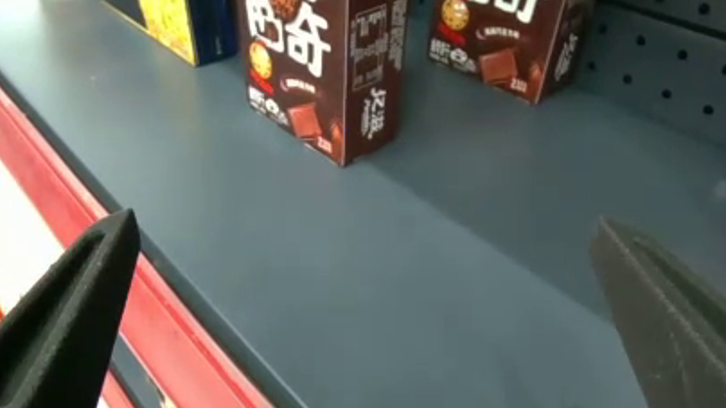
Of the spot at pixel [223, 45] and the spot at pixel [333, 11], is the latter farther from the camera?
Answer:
no
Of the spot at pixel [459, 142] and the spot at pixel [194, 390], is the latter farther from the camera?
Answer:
no
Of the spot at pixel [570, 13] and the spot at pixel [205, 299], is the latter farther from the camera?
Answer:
no
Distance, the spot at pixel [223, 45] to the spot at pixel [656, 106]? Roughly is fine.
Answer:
They're about 30 cm apart.
